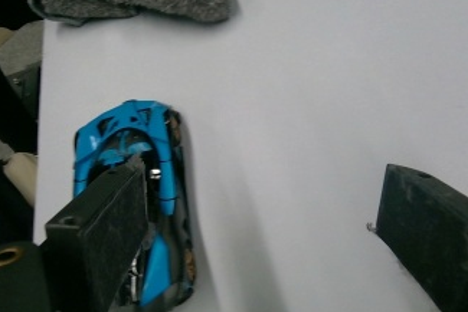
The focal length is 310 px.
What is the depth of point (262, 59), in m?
0.239
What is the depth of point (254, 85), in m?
0.228
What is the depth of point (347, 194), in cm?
17.7
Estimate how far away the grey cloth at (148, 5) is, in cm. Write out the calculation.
Physical size: about 18.0 cm
Opposite edges: (30, 5), (231, 5)
Size in pixels = 231 - 30 = 201 px
Depth = focal length * physical size / size in pixels = 310 * 18.0 / 201 = 27.8 cm
